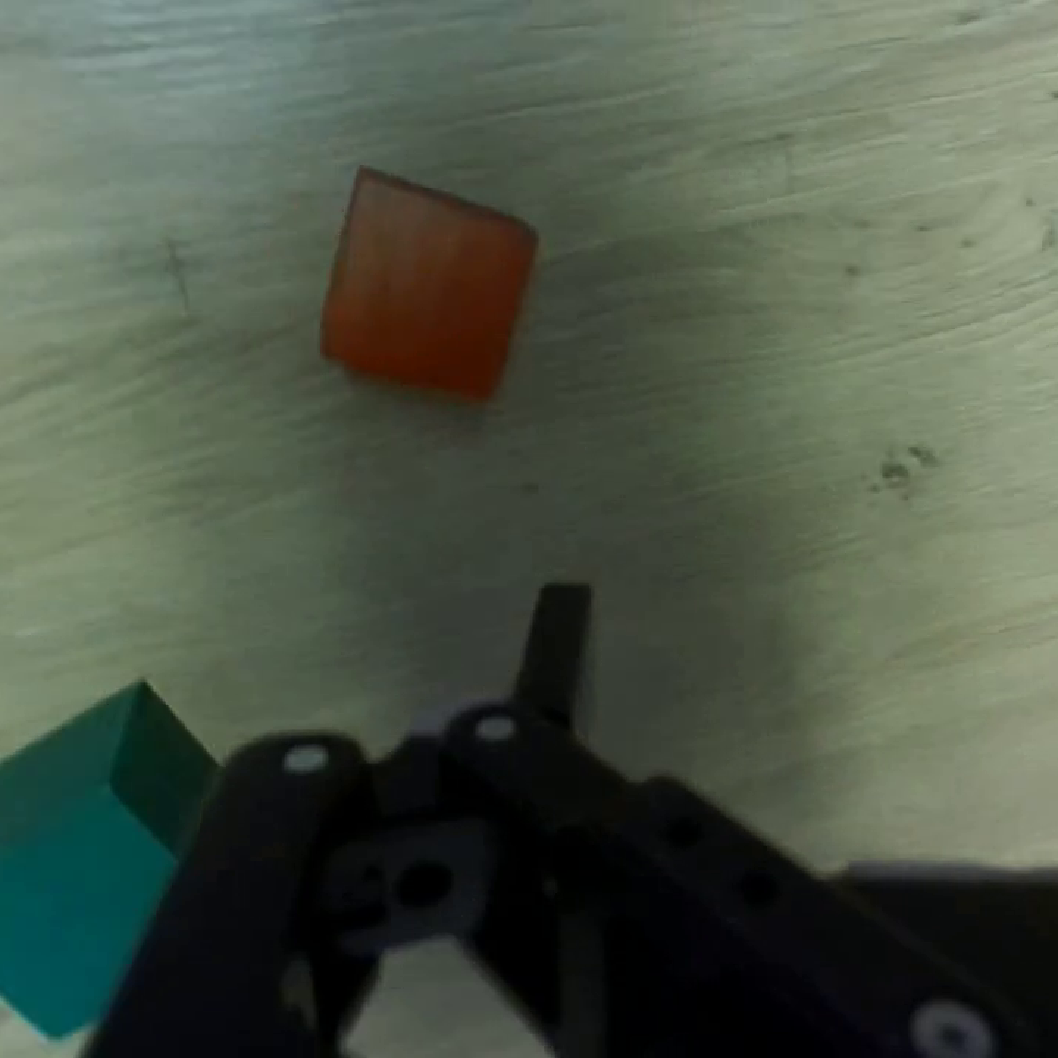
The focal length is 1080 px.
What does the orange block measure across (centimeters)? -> ~4 centimeters
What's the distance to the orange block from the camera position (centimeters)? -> ~22 centimeters
